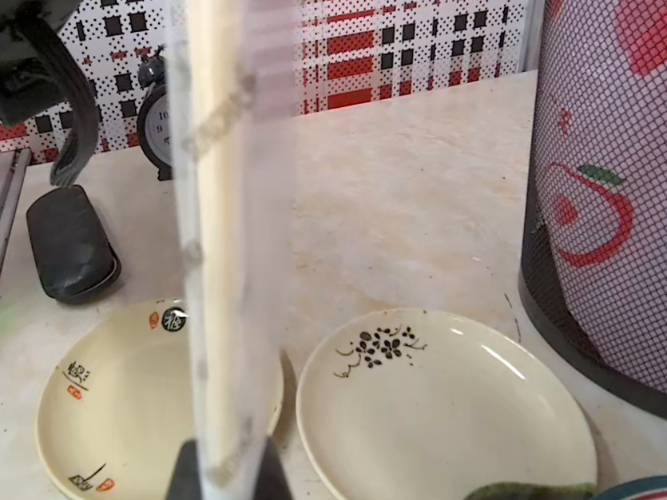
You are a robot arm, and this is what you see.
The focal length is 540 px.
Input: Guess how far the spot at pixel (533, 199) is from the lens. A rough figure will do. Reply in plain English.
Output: Roughly 396 millimeters.
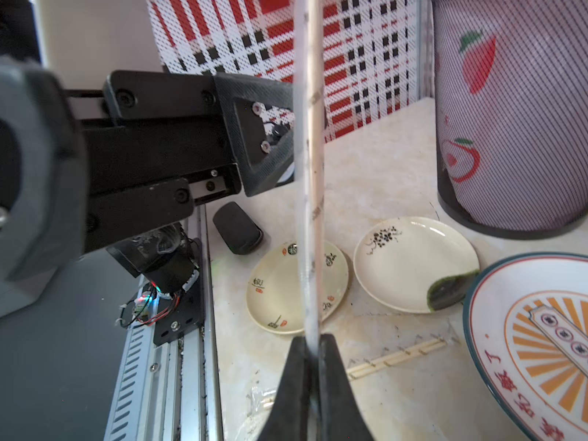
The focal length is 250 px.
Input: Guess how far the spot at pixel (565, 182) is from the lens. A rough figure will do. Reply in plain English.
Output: Roughly 251 millimeters.
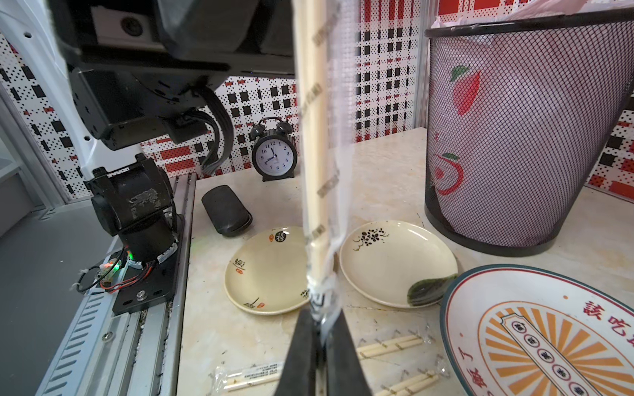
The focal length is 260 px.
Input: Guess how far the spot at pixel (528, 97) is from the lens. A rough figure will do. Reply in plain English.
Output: Roughly 264 millimeters.
